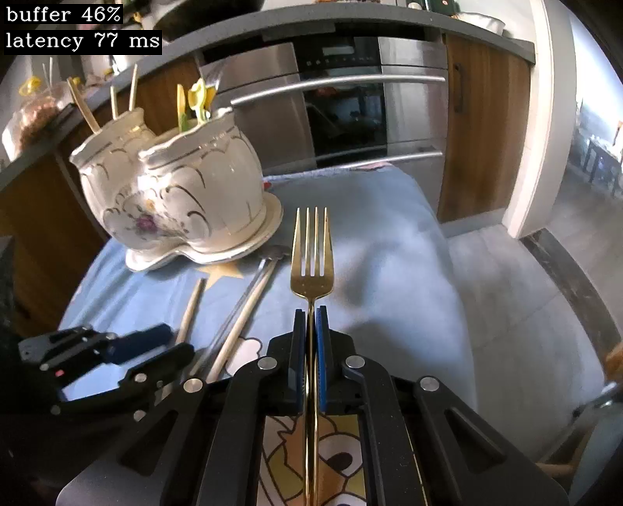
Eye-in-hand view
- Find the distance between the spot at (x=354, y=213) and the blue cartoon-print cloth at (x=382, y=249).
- roughly 0.051 m
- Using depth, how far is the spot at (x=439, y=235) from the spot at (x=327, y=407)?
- roughly 0.172 m
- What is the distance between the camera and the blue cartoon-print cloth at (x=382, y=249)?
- roughly 0.181 m
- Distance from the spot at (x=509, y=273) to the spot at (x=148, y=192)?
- roughly 1.040 m
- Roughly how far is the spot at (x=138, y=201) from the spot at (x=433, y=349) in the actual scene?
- roughly 0.232 m
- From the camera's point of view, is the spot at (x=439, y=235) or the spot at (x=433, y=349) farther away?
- the spot at (x=439, y=235)
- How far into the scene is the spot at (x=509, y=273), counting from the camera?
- roughly 0.689 m
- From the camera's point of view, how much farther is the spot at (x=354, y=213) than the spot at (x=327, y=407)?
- roughly 0.150 m
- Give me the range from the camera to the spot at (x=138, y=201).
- roughly 0.149 m
